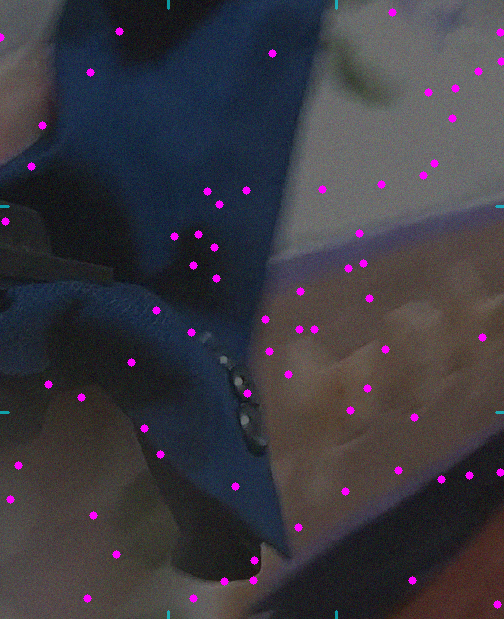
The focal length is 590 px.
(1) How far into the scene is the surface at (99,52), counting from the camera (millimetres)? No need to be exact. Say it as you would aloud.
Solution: one hundred eighty-six millimetres
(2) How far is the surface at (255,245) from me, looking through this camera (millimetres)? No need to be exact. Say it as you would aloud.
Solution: two hundred twenty-eight millimetres
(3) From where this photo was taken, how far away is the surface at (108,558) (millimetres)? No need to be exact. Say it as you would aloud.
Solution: one hundred ninety-two millimetres
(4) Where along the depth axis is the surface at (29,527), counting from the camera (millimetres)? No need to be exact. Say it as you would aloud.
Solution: one hundred seventy-four millimetres
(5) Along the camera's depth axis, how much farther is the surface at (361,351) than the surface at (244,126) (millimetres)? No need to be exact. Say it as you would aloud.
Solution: seventy-one millimetres
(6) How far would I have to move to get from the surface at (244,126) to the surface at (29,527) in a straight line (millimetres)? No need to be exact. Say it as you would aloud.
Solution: one hundred sixty-five millimetres
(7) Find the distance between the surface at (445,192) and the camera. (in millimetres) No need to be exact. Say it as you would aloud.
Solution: three hundred forty-two millimetres
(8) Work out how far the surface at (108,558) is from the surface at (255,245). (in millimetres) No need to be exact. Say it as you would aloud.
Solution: one hundred twenty-eight millimetres
